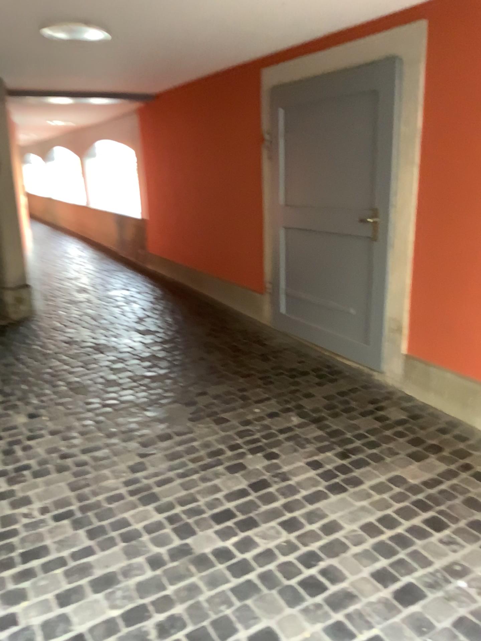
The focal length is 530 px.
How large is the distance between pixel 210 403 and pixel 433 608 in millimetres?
1710

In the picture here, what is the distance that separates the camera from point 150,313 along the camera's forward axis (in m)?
4.88

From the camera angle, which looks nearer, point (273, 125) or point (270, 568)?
point (270, 568)

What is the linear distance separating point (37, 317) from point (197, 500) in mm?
3122

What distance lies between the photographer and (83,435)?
2.79 m

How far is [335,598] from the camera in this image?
1.76 m

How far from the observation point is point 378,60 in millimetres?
3002

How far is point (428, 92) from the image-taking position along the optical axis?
2.77m

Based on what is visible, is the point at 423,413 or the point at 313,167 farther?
the point at 313,167

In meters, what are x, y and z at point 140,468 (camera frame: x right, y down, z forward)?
(-0.48, 0.71, 2.50)

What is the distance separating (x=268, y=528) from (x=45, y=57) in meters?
3.42

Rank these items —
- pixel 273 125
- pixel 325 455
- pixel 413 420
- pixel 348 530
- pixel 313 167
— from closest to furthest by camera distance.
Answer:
pixel 348 530 → pixel 325 455 → pixel 413 420 → pixel 313 167 → pixel 273 125

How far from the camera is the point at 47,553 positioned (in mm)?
1979

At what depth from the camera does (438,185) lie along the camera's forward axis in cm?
281

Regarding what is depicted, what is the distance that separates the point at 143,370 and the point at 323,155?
6.24 feet

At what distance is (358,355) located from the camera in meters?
3.57

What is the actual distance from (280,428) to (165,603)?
4.14 ft

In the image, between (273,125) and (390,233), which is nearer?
(390,233)

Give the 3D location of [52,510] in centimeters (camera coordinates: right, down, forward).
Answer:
(-79, 80, 220)

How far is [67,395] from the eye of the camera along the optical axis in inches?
129

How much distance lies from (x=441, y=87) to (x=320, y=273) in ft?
4.77

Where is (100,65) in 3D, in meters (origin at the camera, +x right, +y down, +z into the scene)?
(-1.08, -1.93, 4.03)

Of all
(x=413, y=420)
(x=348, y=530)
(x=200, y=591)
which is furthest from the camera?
(x=413, y=420)
